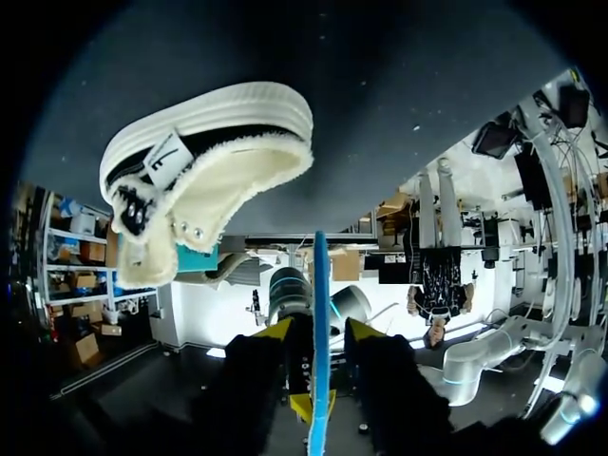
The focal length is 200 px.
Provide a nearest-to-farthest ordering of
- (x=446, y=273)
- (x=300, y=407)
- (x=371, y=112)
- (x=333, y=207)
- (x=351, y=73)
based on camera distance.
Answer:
(x=351, y=73) < (x=371, y=112) < (x=300, y=407) < (x=333, y=207) < (x=446, y=273)

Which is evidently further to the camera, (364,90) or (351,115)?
(351,115)

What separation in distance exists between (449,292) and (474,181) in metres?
1.37

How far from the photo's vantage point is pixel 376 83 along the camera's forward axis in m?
0.10

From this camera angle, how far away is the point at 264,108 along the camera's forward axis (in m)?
0.10

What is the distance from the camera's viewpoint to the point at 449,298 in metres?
1.31

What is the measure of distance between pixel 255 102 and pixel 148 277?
0.19 metres

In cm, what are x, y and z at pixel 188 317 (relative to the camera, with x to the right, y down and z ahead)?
(-251.2, 147.4, 311.5)

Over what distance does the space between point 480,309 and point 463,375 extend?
4.41 meters

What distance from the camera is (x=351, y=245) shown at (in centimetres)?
147.3

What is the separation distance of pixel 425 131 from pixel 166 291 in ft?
14.07

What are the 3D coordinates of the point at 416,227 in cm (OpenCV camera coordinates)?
(127.3, -19.1, 231.8)

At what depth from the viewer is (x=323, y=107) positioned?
12.4 cm

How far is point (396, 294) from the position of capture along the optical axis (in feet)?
10.48

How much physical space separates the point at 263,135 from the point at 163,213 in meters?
0.08

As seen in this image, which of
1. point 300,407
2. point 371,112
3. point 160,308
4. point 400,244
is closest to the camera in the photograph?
point 371,112

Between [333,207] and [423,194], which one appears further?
[423,194]

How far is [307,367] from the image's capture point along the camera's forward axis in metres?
0.21

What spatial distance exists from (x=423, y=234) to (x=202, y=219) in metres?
1.75

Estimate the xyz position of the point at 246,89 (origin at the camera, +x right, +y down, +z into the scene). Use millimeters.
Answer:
(-45, -97, 93)

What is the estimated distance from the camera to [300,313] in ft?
0.98

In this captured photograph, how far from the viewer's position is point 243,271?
2.91 meters

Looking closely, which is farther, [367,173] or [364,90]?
[367,173]
